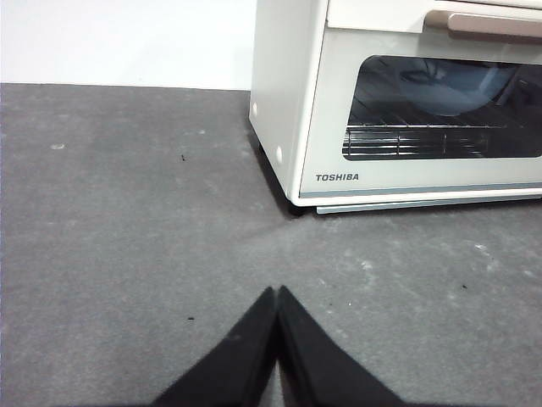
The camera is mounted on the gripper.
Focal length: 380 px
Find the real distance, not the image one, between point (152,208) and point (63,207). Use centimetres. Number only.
8.0
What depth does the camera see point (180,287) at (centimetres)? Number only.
29.2
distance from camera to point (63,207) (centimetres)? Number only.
36.0
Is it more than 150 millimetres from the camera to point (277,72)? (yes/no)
Yes
